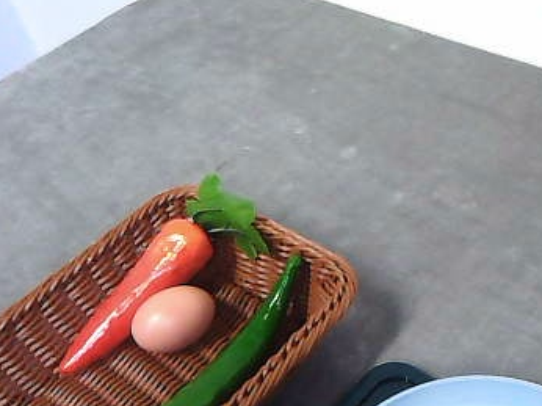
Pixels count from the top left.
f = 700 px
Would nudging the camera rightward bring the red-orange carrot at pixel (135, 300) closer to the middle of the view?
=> no
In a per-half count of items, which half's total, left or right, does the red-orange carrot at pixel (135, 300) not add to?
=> right
